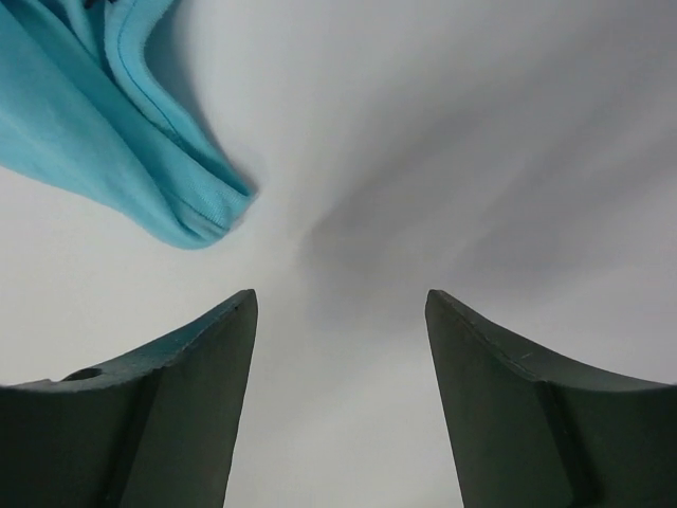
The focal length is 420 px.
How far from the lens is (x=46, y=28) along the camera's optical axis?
0.14m

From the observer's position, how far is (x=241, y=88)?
15.4cm

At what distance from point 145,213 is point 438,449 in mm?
167

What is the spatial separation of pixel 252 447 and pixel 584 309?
177 mm

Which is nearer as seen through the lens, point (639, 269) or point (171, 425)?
point (171, 425)

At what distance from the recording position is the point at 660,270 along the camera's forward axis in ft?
0.46

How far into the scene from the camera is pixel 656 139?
12.8cm

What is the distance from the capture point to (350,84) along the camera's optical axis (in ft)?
0.47

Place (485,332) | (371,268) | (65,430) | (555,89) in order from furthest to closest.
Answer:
1. (371,268)
2. (555,89)
3. (485,332)
4. (65,430)

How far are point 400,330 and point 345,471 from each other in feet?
0.30

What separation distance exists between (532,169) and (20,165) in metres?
0.21

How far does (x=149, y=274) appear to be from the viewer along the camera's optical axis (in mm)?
197

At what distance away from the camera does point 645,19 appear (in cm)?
11.8

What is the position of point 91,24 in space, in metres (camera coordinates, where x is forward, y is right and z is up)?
(0.149, -0.092, 0.084)

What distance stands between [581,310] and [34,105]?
0.677 ft

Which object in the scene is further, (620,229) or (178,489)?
(620,229)

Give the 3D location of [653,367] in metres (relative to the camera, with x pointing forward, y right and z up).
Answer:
(0.154, 0.117, -0.042)

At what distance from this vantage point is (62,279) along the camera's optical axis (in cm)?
21.2

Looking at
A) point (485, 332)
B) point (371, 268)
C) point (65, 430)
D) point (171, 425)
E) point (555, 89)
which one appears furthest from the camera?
point (371, 268)

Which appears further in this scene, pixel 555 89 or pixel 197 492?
pixel 555 89

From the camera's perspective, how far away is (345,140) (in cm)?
15.2

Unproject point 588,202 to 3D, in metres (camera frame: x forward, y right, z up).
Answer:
(0.139, 0.083, 0.018)

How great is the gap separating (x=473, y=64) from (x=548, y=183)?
0.155ft
